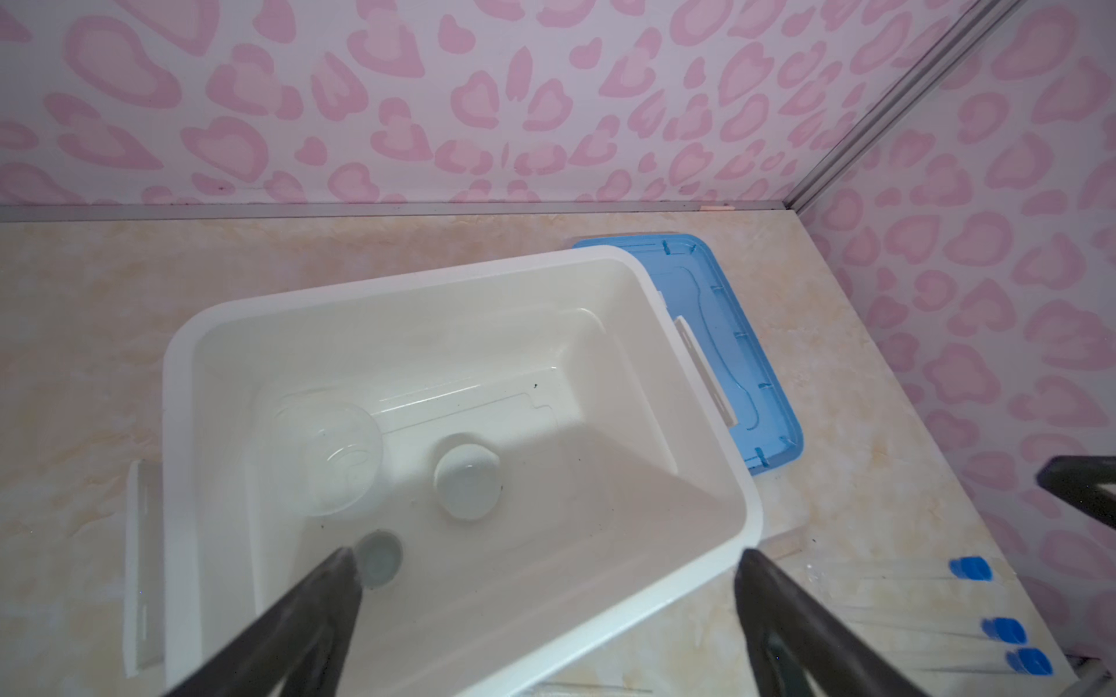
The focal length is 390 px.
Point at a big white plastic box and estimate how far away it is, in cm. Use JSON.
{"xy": [532, 354], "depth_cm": 42.8}
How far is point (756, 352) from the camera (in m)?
0.55
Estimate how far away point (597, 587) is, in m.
0.25
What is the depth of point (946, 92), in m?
0.56
